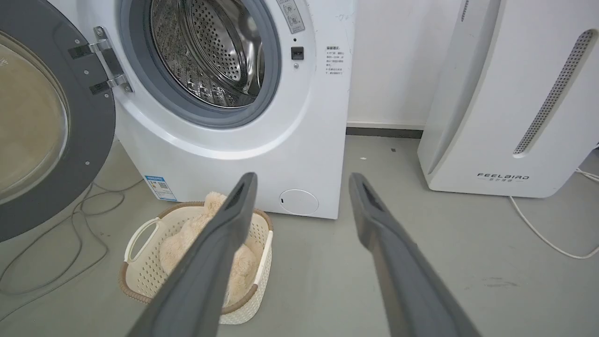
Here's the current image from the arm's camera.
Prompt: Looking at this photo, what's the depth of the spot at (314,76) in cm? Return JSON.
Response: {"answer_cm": 42.1}

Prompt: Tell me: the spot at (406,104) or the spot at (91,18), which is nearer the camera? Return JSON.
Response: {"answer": "spot at (91,18)"}

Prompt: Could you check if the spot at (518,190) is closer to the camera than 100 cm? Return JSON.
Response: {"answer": true}

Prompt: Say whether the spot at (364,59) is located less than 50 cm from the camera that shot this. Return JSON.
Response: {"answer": false}

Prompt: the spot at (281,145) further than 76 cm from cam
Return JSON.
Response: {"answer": false}

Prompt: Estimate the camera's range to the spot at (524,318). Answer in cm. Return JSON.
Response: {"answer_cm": 47.1}

